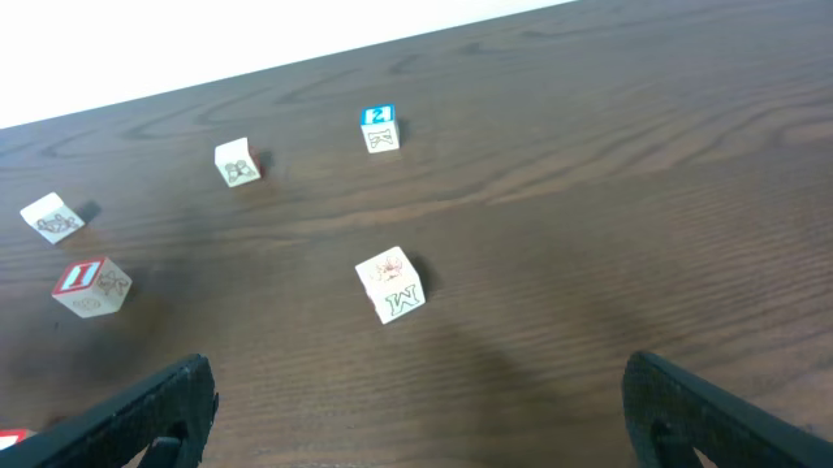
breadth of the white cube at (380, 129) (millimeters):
31
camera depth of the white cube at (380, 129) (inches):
14.7
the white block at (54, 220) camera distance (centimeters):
37.2
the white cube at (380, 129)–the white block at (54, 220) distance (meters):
0.302
